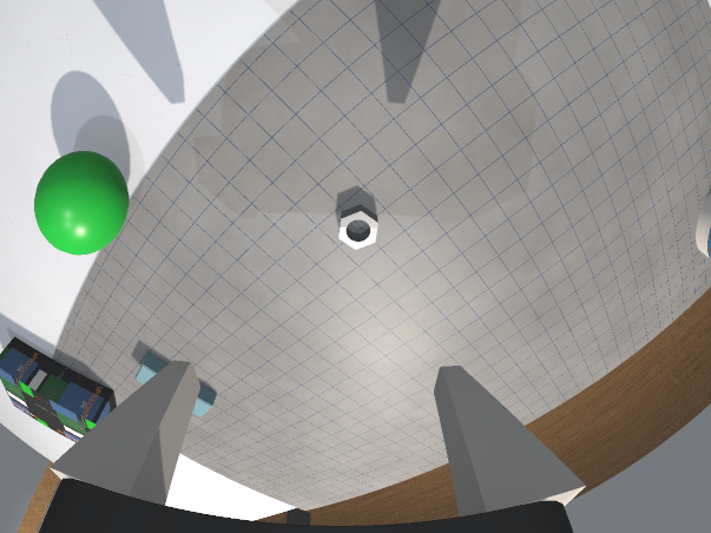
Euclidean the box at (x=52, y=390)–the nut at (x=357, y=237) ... 0.32m
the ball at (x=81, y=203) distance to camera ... 0.13m
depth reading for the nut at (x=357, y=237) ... 0.19m
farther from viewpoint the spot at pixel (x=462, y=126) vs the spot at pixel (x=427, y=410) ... the spot at pixel (x=427, y=410)
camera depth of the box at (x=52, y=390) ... 0.23m
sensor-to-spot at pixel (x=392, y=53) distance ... 0.14m
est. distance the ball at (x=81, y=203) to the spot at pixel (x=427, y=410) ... 0.28m
